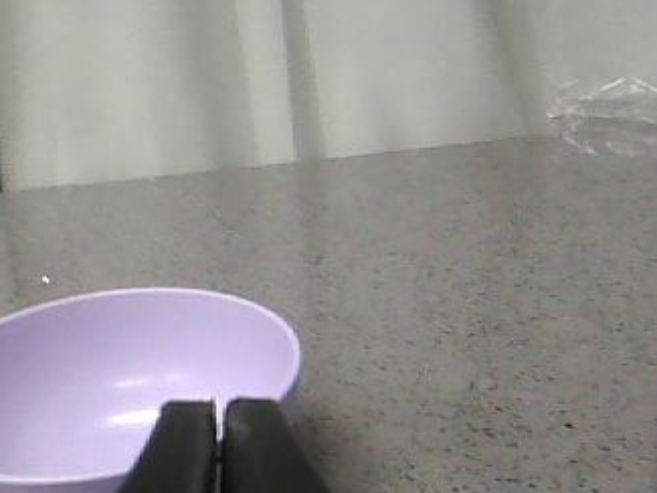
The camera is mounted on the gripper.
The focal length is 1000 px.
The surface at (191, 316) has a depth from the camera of 15.2 inches.
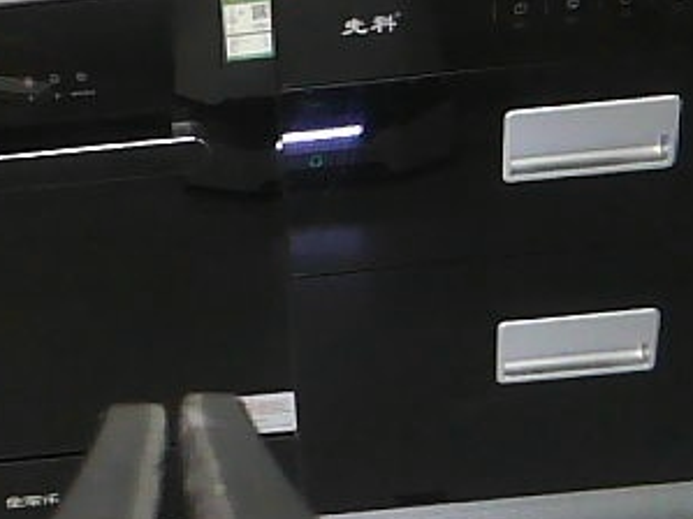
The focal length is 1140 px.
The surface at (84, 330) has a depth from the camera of 45.3 inches.
